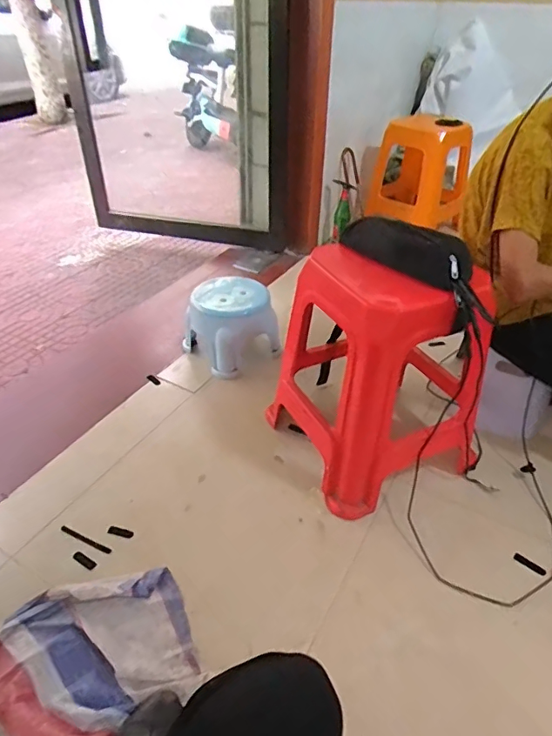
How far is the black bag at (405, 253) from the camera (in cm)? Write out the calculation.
Opposite edges: (343, 230), (472, 274)
Physical size ~ 27.0 cm
Size in pixels = sqrt((472 - 343)**2 + (274 - 230)**2) = 136 px
Focal length ~ 500 px
Distance = focal length * physical size / size in pixels = 500 * 27.0 / 136 = 99.3 cm
